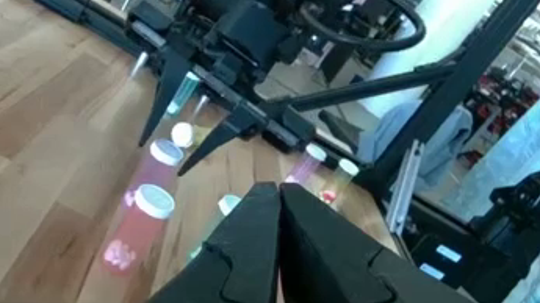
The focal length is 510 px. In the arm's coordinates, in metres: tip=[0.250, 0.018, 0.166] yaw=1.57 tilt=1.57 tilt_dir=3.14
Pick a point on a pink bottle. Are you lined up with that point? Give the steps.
Pink bottle: pixel (147, 208)
Spot straight below the gripper: below the image
Offset right in the image ≈ -0.002 m
Offset up in the image ≈ 0.189 m
Image right, in the arm's axes = (cos(yaw), sin(yaw)) = (cos(1.57), sin(1.57)) = (0.001, 1.000)
Image up, in the arm's axes = (-sin(yaw), cos(yaw)) = (-1.000, 0.001)
Move = offset right * image right + offset up * image up = -0.002 * (0.001, 1.000) + 0.189 * (-1.000, 0.001) = (-0.189, -0.002) m
New position = tip + move = (0.250, 0.018) + (-0.189, -0.002) = (0.061, 0.016) m
Length of the move = sqrt((-0.189)^2 + (-0.002)^2) = 0.189 m
Lined up (within 0.02 m)? 0.189 >= 0.02, so no
